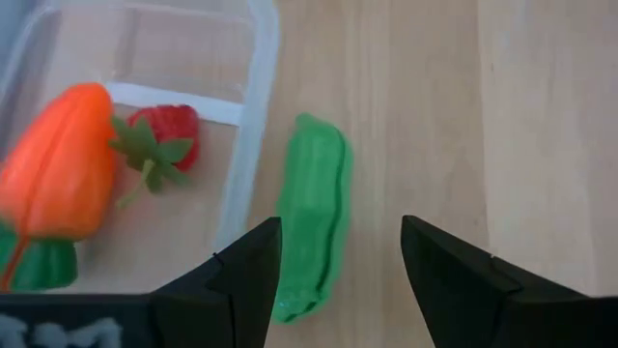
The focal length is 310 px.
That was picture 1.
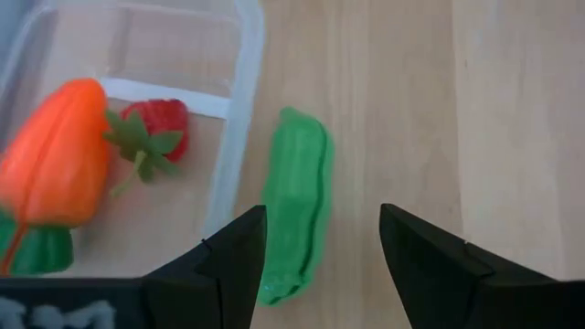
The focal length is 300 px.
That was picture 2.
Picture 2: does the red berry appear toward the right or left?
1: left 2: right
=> 1
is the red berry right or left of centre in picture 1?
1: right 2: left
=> 2
